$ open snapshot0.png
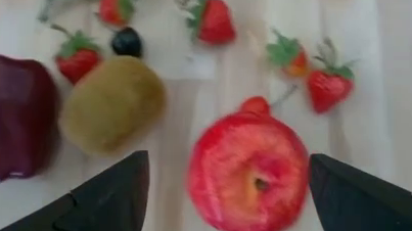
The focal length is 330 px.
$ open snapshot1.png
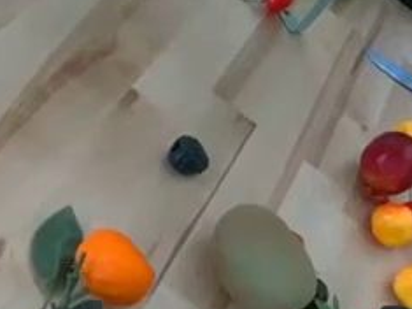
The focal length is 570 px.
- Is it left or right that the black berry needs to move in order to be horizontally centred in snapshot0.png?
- Right.
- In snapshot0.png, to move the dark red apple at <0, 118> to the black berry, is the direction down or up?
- Up.
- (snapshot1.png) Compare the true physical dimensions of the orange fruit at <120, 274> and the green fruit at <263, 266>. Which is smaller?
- The orange fruit.
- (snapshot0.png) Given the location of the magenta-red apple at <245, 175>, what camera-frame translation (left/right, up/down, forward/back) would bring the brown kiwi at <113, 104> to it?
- 79 millimeters right, 39 millimeters down, 21 millimeters back.
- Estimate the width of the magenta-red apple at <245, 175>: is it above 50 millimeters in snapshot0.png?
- Yes.
